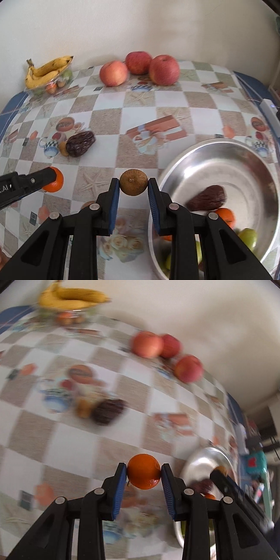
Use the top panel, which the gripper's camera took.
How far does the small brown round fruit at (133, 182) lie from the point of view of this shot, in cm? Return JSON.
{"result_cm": 11.3}

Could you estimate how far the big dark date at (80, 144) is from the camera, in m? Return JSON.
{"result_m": 0.196}

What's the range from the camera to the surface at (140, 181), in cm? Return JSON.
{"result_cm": 11.3}

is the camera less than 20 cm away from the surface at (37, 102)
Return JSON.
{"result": false}

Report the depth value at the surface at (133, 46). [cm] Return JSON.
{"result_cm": 34.9}

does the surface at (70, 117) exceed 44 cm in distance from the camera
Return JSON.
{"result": false}

